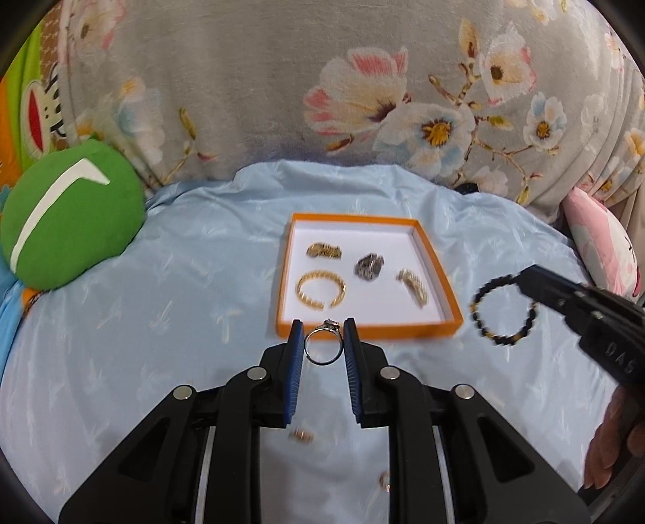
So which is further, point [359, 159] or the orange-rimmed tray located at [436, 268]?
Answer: Point [359, 159], I'd say.
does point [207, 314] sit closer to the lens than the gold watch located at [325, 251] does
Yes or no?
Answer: Yes.
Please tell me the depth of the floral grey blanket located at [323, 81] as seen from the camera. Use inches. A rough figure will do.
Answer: It's 13 in away.
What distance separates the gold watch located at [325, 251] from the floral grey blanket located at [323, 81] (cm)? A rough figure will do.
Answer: I'd say 28 cm.
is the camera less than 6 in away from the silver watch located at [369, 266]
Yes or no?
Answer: No.
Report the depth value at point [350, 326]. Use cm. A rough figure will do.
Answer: About 11 cm.
